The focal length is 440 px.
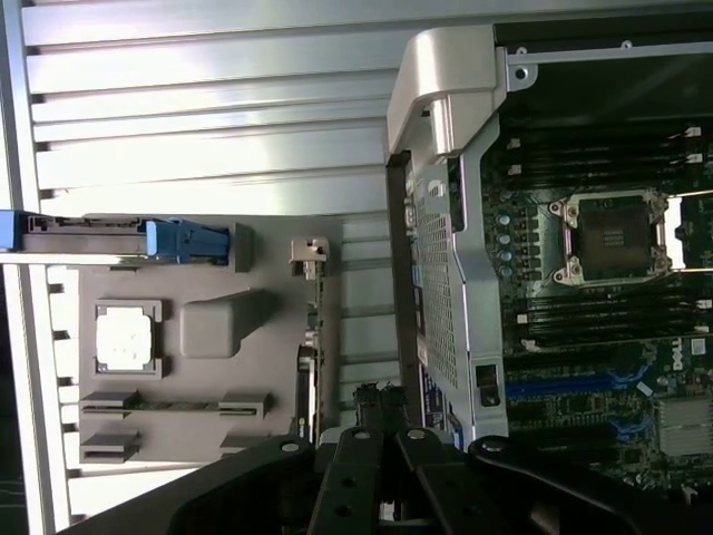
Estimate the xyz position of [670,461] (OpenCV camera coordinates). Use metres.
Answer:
(0.262, 0.157, 0.361)

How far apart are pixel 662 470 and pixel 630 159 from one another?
0.848 feet

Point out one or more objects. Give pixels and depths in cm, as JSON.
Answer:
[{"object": "thin dark strip", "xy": [306, 385], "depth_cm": 29.2}]

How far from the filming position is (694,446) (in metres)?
0.354

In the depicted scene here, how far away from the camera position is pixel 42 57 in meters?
0.366

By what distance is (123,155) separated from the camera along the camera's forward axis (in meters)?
0.370

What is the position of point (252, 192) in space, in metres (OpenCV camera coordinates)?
(-0.087, -0.068, 0.370)

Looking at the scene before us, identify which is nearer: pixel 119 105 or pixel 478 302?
pixel 478 302

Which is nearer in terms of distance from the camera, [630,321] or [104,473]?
[630,321]

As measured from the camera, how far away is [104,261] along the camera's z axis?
219 mm

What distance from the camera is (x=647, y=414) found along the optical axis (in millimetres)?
359

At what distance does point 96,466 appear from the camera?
1.237ft

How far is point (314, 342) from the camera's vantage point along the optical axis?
29.1 centimetres

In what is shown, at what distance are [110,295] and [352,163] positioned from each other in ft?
0.754

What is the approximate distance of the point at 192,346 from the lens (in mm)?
226

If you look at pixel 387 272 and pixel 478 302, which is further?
pixel 387 272

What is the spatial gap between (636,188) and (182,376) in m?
0.404

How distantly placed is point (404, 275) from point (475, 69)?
182 millimetres
